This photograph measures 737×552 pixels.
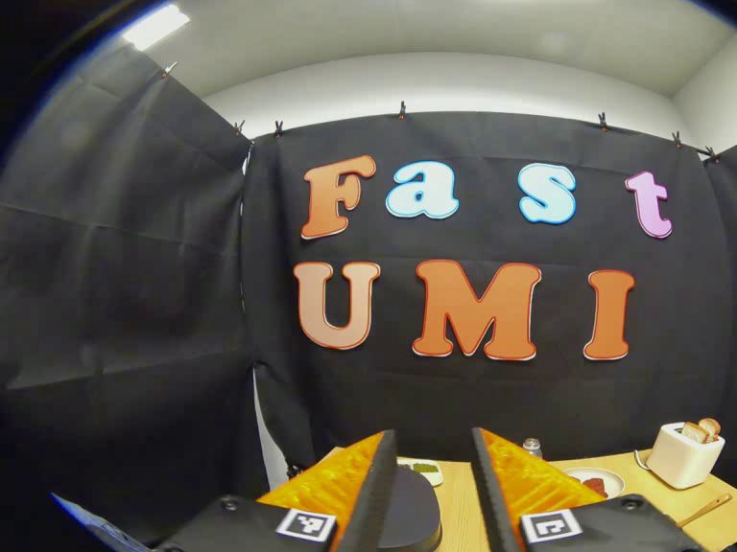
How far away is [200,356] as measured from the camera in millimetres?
840

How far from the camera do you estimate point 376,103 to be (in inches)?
42.86

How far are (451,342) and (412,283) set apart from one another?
22.9 centimetres

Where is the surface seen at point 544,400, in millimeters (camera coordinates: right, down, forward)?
(505, 413, 720)

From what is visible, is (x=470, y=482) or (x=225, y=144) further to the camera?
(x=225, y=144)

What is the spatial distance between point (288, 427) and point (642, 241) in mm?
1481

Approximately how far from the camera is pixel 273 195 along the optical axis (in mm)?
1155

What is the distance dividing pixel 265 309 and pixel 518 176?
100.9cm

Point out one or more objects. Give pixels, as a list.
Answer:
- rice cooker (406, 529)

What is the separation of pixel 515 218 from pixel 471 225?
13.8 cm

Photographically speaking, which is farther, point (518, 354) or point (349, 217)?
point (349, 217)

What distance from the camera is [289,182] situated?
1.12 m

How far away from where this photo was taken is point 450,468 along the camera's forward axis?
69.7cm

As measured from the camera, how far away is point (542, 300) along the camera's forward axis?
765 millimetres

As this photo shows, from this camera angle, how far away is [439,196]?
92.2cm

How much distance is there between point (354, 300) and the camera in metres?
0.95

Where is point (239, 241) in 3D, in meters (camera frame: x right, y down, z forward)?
(-0.518, -0.160, 1.144)

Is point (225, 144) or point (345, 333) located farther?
point (225, 144)
